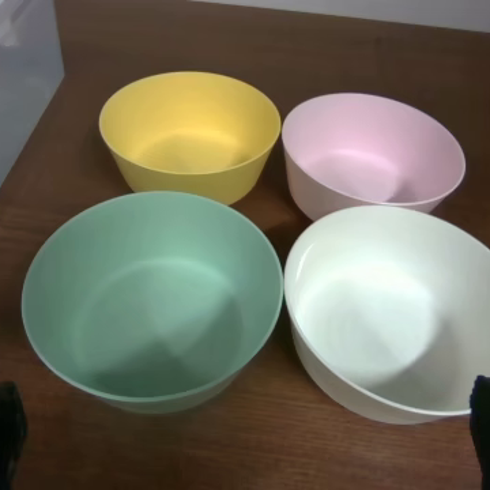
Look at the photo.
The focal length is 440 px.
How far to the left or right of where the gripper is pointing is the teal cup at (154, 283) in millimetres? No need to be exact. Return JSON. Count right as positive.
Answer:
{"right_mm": -49}
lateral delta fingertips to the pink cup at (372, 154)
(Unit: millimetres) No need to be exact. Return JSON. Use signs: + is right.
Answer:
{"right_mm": 106}
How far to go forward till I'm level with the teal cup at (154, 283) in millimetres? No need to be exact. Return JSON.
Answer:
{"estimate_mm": 154}
